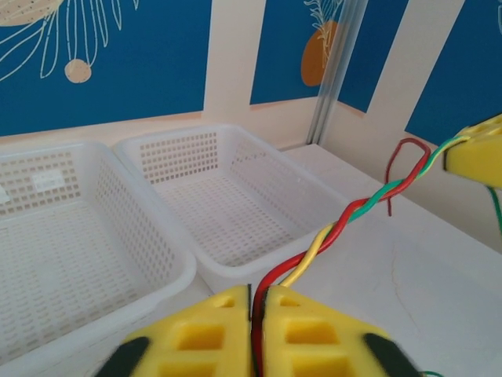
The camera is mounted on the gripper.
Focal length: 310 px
- how much to nudge the hand left or right for the white basket at 91,255
Give it in metres. Use a full sentence.
- Centering the tool tip on the white basket at 91,255 calls for a sideways translation of 0.232 meters left.
- How much further along its pointing direction must the tool tip go to reach the level of the white basket at 91,255, in metres? Use a full sentence.
- Along the tool axis, the white basket at 91,255 sits beyond the tool tip by 0.281 meters.
